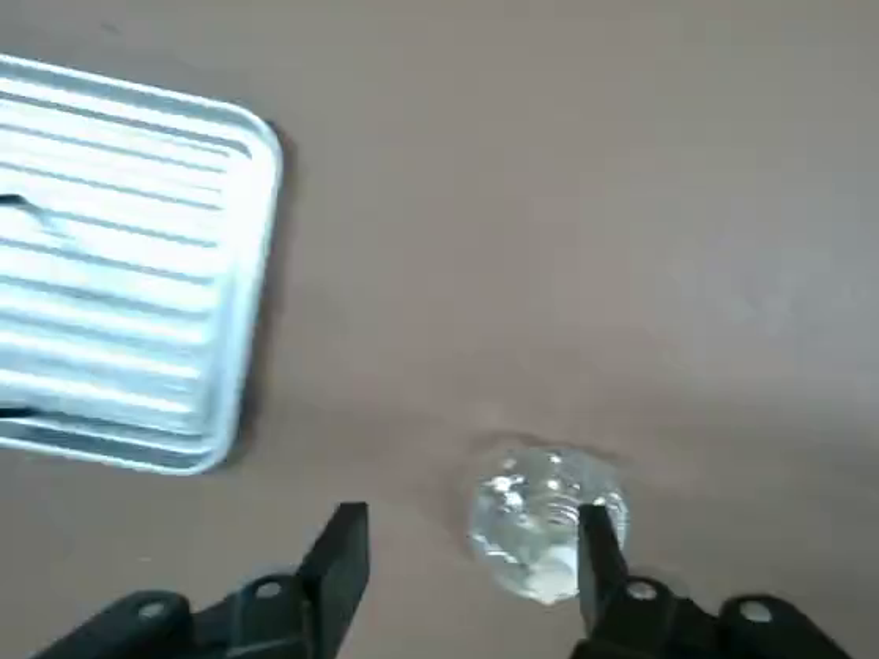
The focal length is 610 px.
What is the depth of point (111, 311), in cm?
32.8
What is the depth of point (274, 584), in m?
0.106
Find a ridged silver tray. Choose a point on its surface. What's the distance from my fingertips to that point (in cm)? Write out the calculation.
Where the fingertips would meet: pixel (474, 530), depth ≈ 15.6 cm
Ridged silver tray: pixel (137, 189), depth ≈ 32.4 cm
Forward = object depth - fingertip depth = 32.4 - 15.6 = 16.8 cm
Right of the fingertips ≈ -18.9 cm
Down from the fingertips ≈ -12.6 cm
Straight-line distance = √(forward² + right² + down²) = √(16.8² + (-18.9)² + (-12.6)²) = 28.3 cm
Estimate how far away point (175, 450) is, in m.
0.333
